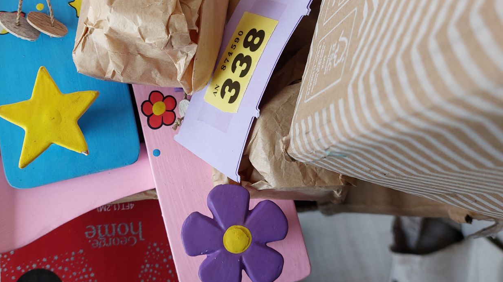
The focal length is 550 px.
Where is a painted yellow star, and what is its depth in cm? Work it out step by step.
Pixel: (48, 118)
Opposite edges: (25, 132), (97, 91)
Size in the image = √((97 - 25)² + (132 - 91)²) = 83 px
True size ≈ 5.7 cm
Distance = focal length · true size / size in the image = 550 · 5.7 / 83 = 37.8 cm
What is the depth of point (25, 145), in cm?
37.3
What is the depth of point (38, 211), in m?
0.399
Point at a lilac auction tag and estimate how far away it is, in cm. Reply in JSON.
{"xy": [250, 59], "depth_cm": 35.1}
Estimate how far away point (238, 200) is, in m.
0.372
